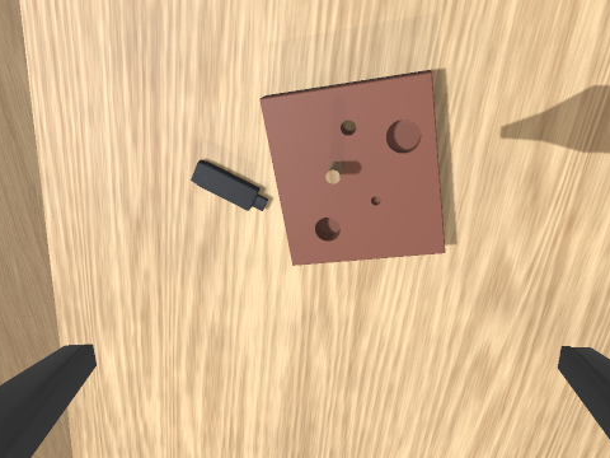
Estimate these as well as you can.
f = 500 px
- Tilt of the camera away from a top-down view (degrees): 25
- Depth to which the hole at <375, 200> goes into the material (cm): 0.3
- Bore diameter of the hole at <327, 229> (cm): 1.4
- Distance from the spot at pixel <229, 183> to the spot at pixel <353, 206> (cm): 7.0
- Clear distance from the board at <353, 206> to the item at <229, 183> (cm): 0.9
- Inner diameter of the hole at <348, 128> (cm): 0.8
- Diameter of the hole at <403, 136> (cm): 1.7
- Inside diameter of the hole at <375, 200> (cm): 0.5
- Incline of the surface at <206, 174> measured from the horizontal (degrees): 2
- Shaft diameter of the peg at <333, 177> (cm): 0.7
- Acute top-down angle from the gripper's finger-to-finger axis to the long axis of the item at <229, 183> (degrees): 26
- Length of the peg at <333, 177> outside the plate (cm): 1.6
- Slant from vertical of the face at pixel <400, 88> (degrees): 90
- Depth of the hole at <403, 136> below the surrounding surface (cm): 0.7
